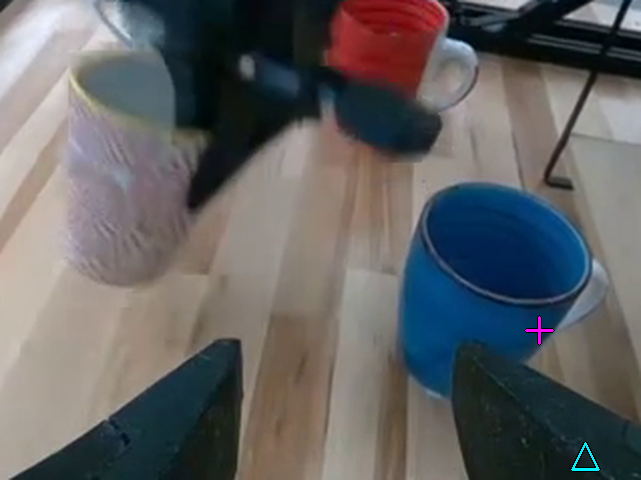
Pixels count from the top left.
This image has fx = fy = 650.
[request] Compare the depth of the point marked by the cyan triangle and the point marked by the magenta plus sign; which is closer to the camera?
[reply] The point marked by the cyan triangle.
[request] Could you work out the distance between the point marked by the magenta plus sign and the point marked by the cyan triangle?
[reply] 264 millimeters.
